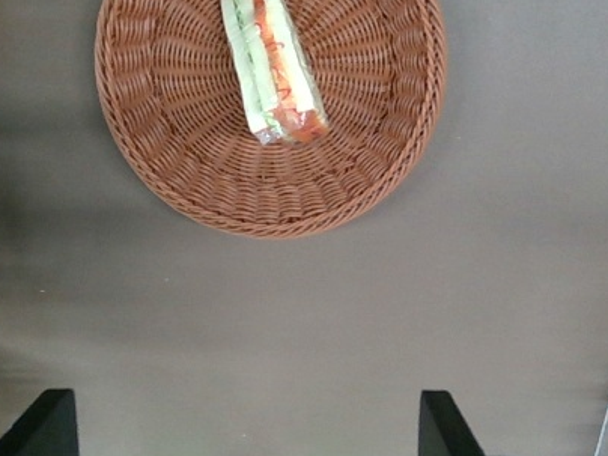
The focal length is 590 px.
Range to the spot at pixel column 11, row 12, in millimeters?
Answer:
514 mm
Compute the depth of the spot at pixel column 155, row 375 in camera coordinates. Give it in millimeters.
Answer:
645 mm
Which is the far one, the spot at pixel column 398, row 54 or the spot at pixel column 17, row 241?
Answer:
The spot at pixel column 17, row 241
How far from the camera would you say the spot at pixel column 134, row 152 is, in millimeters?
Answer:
511 mm
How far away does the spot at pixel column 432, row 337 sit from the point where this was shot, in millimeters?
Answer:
631 mm
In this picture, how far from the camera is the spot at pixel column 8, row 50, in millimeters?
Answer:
525 mm
